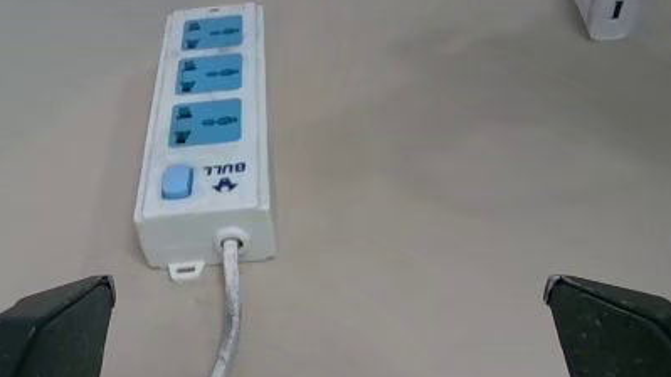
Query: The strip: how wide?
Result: About 0.057 m, judging by the image.
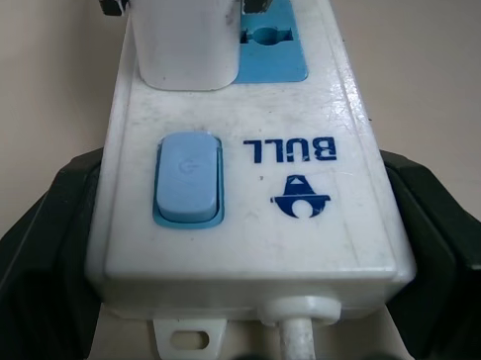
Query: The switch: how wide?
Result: About 0.012 m, judging by the image.
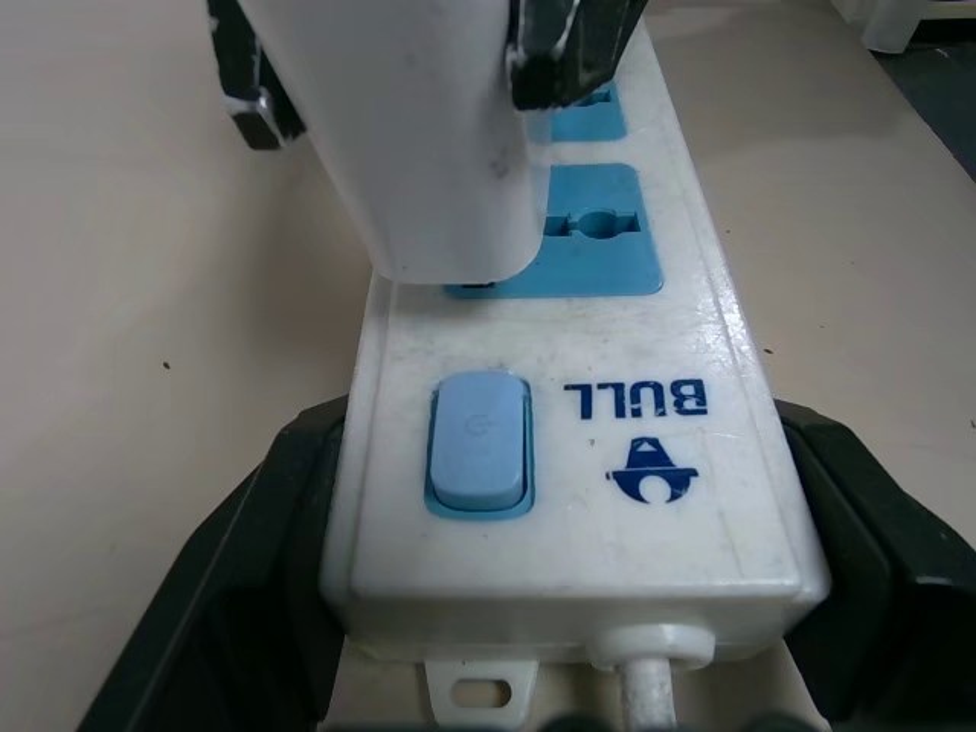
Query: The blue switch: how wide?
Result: About 0.013 m, judging by the image.
